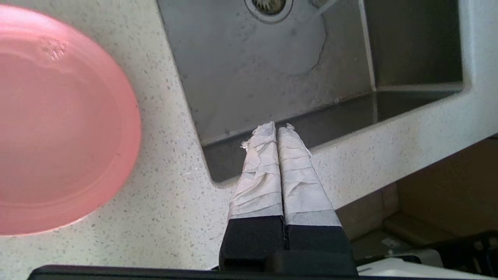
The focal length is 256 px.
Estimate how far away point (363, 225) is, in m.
1.41
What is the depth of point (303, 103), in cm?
59.0
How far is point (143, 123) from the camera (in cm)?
27.8
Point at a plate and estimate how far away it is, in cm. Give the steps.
Location: (58, 124)
Edge pixels: (70, 26), (70, 223)
Size in pixels = 223 - 26 = 197 px
Actual size: about 17.9 cm
Distance from the camera = focal length * actual size / size in pixels = 256 * 17.9 / 197 = 23.3 cm
